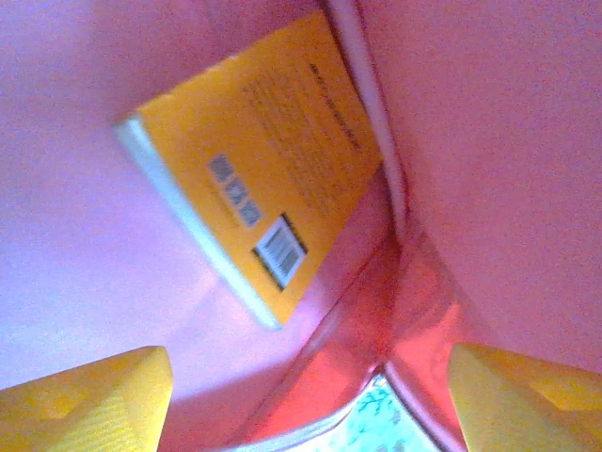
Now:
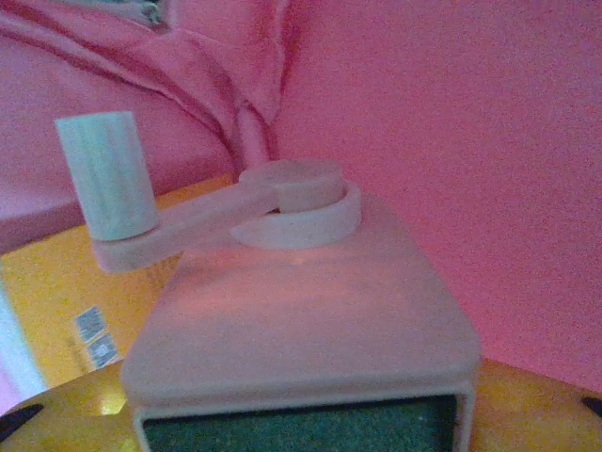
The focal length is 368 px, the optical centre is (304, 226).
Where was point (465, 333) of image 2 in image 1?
moved
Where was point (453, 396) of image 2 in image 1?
on the gripper
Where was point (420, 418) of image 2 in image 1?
on the gripper
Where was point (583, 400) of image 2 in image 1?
on the gripper
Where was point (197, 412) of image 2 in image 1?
on the gripper
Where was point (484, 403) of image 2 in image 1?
on the gripper
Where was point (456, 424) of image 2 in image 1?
on the gripper
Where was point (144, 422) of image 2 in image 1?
on the gripper
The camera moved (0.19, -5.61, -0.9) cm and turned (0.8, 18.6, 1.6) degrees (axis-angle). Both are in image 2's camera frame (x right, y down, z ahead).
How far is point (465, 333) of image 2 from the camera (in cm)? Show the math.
Match in image 1: it moved, so can't triangulate
Estimated depth ≈ 5.5 cm
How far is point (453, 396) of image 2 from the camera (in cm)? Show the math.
Match in image 1: it moves with the camera, so can't triangulate
Estimated depth ≈ 5.3 cm
